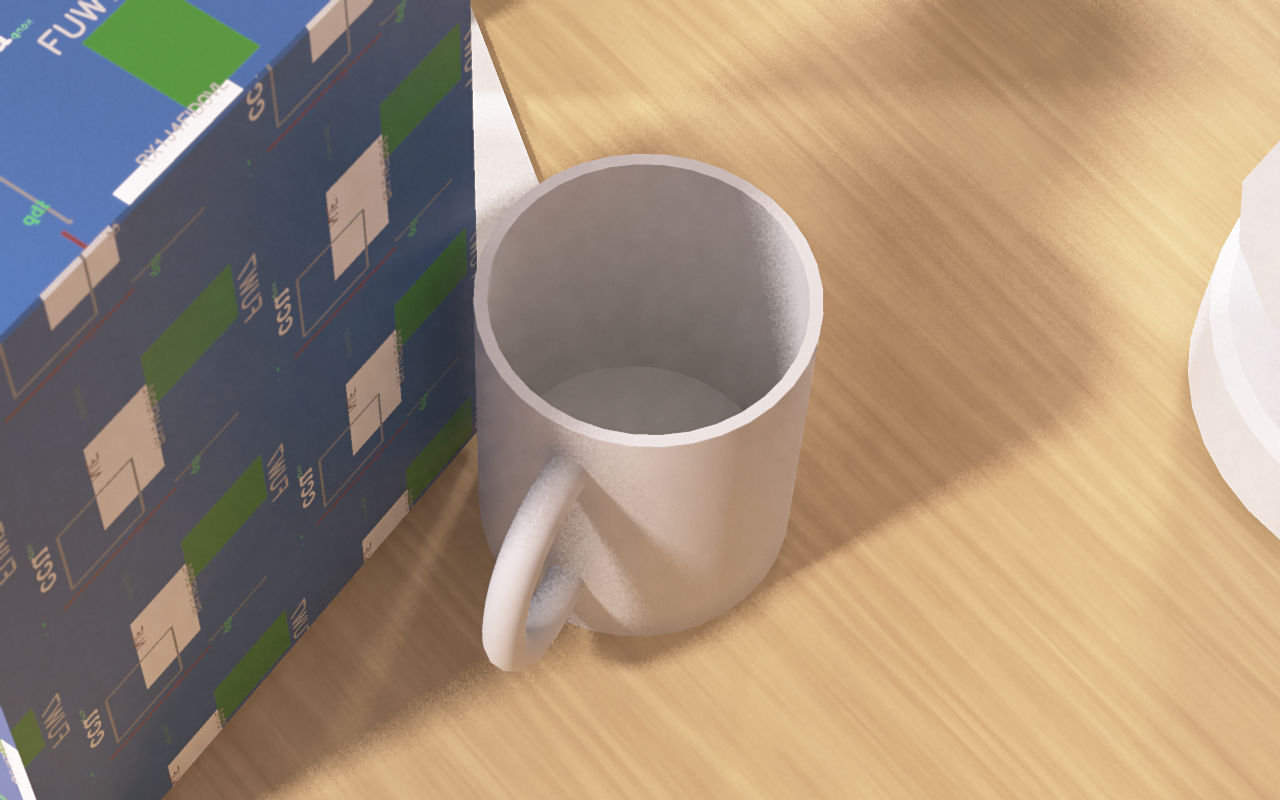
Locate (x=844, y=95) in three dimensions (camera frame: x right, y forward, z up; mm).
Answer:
(57, 779, 84)

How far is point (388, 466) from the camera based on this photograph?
673 millimetres

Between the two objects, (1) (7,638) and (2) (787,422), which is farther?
(2) (787,422)

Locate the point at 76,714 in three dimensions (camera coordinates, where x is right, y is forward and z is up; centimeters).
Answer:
(-11.8, 59.1, -6.6)

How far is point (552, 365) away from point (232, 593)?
119mm

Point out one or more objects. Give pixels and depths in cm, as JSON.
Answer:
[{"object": "mug", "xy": [641, 349], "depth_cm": 71.9}]

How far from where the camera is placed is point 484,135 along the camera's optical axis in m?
0.765

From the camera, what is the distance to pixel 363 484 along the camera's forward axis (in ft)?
2.181

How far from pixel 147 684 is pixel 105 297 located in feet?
0.457

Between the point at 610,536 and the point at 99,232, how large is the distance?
19.0 cm

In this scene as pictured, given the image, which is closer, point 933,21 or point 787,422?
point 787,422

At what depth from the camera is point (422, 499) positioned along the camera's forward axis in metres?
0.708

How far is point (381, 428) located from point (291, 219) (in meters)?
0.112

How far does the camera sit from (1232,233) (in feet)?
2.365

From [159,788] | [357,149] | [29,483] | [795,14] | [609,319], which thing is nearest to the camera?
[29,483]

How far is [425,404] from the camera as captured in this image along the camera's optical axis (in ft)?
2.206

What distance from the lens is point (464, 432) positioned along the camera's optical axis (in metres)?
0.707

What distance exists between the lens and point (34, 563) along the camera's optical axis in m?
0.535
